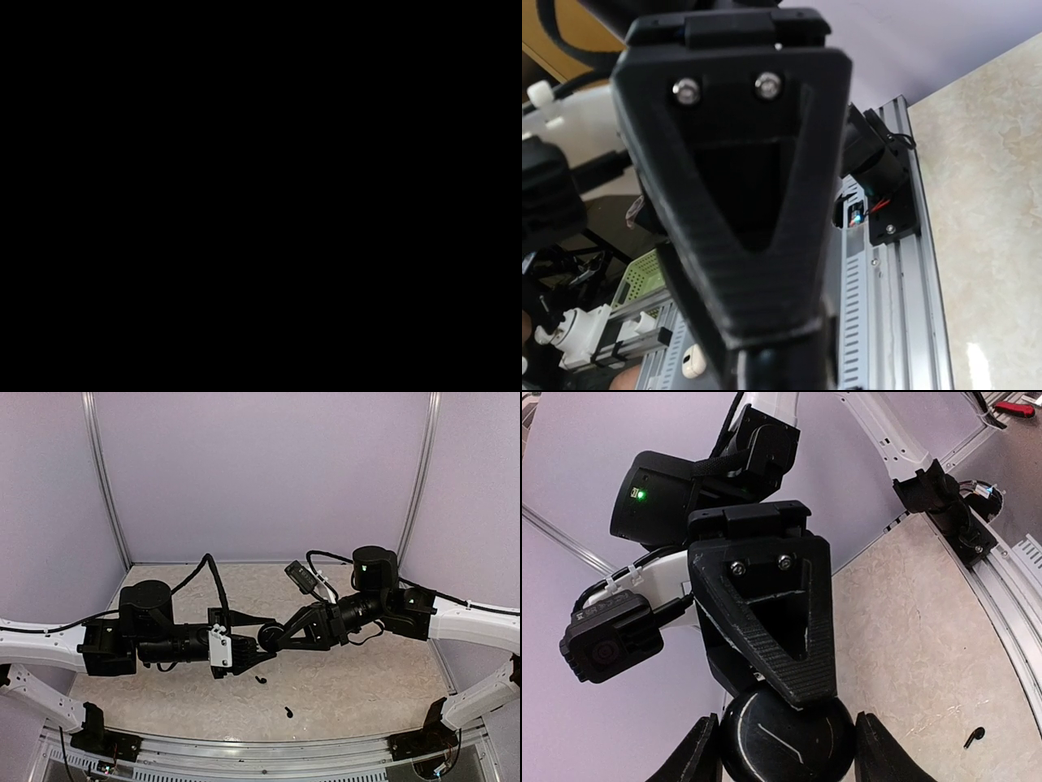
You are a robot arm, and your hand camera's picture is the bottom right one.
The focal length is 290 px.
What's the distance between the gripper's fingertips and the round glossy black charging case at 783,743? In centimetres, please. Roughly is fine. 1 centimetre
